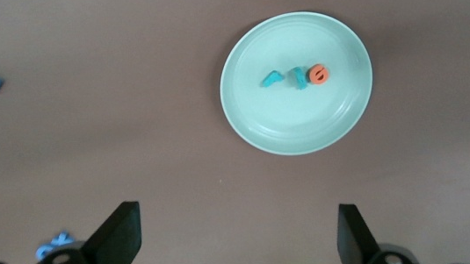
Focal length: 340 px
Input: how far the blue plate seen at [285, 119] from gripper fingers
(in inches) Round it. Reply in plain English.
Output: The blue plate lies roughly 12 inches from the fingertips.
